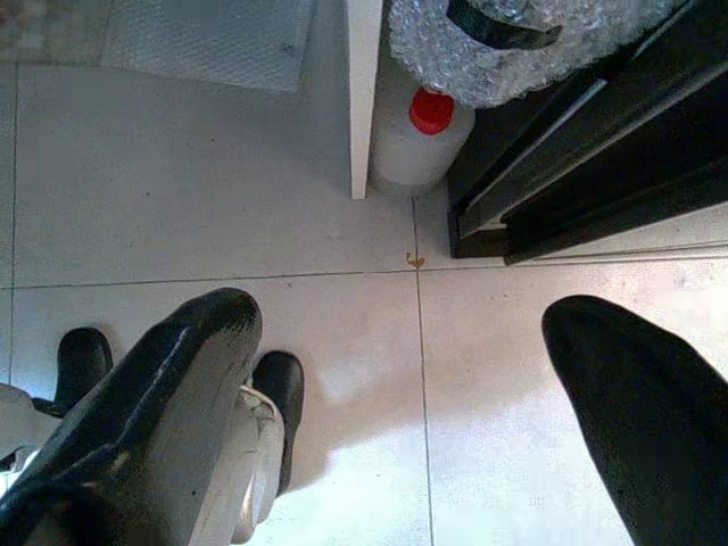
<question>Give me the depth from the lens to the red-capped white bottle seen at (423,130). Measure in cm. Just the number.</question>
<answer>46.4</answer>
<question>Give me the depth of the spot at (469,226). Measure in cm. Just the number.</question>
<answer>57.7</answer>
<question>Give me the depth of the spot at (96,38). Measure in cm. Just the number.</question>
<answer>66.6</answer>
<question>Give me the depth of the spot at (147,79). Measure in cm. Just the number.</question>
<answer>66.6</answer>
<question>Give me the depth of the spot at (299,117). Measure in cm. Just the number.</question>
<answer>67.7</answer>
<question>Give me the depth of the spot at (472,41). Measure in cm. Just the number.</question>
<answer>19.2</answer>
